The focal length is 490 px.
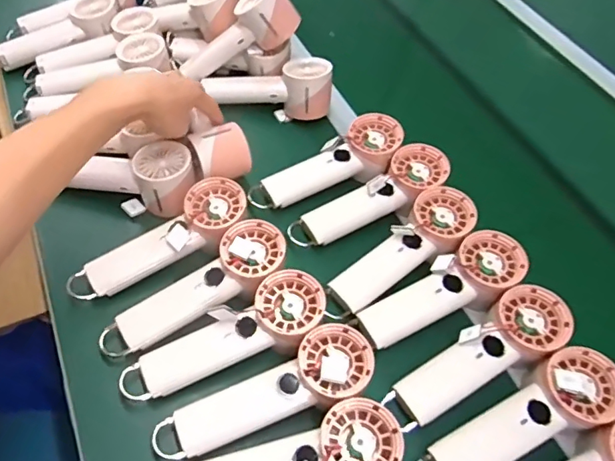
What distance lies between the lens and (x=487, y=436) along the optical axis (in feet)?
1.45

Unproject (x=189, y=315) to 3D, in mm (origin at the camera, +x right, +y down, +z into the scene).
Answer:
(-111, 80, 453)

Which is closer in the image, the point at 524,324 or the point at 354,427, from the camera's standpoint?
the point at 354,427

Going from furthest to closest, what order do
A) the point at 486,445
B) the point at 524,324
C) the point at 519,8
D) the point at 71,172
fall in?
the point at 519,8, the point at 524,324, the point at 486,445, the point at 71,172

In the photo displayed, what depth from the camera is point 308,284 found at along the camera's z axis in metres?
0.46

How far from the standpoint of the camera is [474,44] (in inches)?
42.69

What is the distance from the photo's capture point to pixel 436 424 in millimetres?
449

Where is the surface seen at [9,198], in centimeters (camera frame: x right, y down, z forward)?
(-21.8, -2.4, 34.2)

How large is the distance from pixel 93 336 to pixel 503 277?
0.40 metres

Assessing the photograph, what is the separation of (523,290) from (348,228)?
0.602ft

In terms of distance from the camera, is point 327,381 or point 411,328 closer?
point 327,381

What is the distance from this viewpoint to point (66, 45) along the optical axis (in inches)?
25.78

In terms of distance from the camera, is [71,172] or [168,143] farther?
[168,143]

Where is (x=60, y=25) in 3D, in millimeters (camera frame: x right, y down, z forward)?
(-348, -289, 662)

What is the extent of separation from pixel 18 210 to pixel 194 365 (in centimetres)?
19.6

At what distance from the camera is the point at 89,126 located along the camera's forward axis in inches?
15.16

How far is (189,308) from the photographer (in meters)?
0.46

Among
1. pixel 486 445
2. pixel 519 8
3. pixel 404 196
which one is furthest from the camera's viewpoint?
pixel 519 8

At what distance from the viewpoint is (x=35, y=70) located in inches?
24.74

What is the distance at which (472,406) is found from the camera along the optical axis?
0.46m

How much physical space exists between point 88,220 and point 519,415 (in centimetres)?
45.9

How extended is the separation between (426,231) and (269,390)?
0.756ft

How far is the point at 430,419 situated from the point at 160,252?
291 mm
